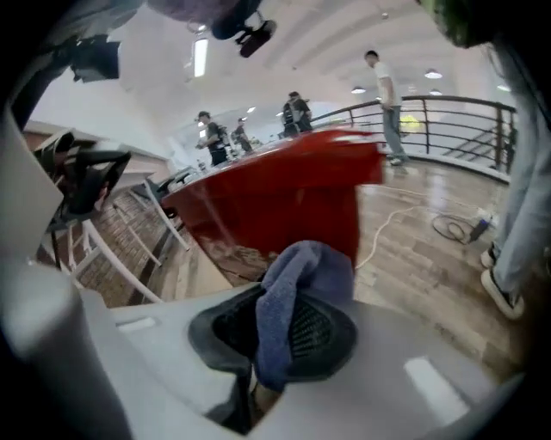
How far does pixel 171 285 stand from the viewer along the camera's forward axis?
2.442 ft

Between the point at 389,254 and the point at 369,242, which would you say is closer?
the point at 389,254

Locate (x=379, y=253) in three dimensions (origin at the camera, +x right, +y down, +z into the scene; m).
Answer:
(0.511, 0.166, 0.535)

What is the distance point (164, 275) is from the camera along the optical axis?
2.844 feet

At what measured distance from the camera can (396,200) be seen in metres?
0.810

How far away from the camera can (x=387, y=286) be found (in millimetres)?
396

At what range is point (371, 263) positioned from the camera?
0.508 m

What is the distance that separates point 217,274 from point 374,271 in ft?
2.793

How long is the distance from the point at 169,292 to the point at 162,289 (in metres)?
0.118

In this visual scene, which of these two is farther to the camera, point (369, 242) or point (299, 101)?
point (299, 101)

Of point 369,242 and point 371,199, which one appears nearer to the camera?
point 369,242

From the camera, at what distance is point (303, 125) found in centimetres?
188.1

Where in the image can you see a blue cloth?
(298, 279)

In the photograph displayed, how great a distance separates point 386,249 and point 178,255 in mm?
1604

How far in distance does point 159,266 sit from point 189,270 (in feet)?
1.719

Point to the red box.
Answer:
(284, 192)

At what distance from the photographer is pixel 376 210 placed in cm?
80.4

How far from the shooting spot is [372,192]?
1.021 metres

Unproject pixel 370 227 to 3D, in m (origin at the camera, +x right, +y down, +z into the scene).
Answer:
(0.580, 0.048, 0.696)
